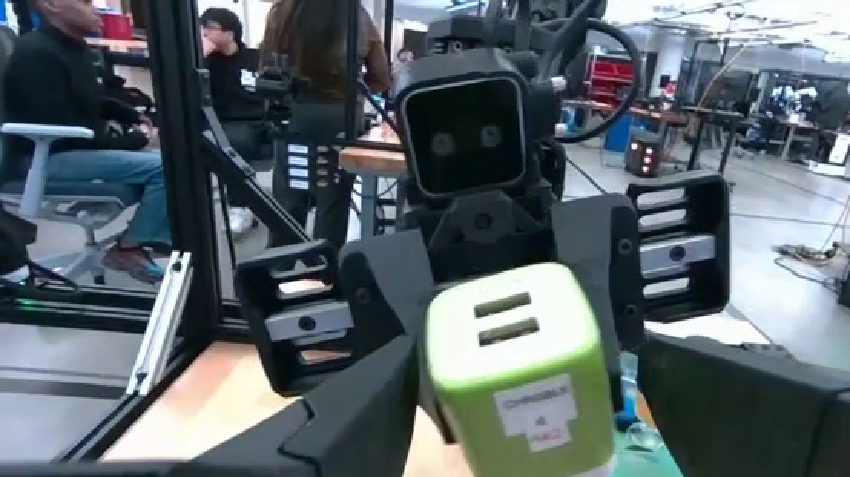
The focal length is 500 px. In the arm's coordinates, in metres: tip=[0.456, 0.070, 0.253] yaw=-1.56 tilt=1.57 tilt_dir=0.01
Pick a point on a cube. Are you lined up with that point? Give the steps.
Cube: at (514, 390)
Spot straight below the gripper: (536, 357)
Offset right in the picture ≈ -0.006 m
Offset up in the picture ≈ -0.019 m
Picture right, in the arm's axes = (cos(yaw), sin(yaw)) = (cos(-1.56), sin(-1.56)) = (0.011, -1.000)
Picture up, in the arm's axes = (-sin(yaw), cos(yaw)) = (1.000, 0.011)
Move = offset right × picture right + offset up × picture up = -0.006 × (0.011, -1.000) + (-0.019) × (1.000, 0.011) = (-0.019, 0.006) m
New position = tip + move = (0.456, 0.070) + (-0.019, 0.006) = (0.437, 0.076) m
Distance to move = √((-0.019)² + 0.006²) = 0.01992 m
Lined up (within 0.02 m)? 0.01992 < 0.02, so yes
